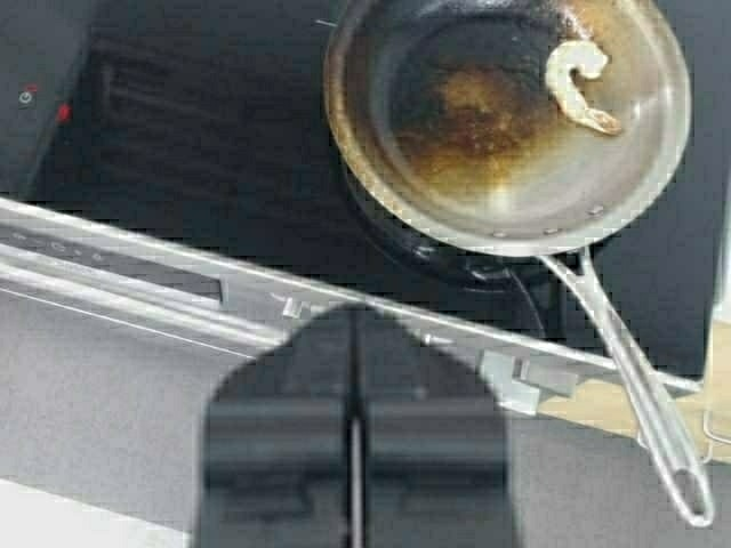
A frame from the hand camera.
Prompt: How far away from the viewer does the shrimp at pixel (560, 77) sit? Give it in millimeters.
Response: 458

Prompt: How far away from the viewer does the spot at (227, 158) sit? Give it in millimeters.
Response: 446

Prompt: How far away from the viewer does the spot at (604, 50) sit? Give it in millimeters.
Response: 456

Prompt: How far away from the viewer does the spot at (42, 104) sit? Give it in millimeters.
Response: 453

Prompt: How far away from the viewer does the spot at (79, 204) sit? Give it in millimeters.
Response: 436

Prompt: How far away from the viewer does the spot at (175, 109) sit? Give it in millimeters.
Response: 454

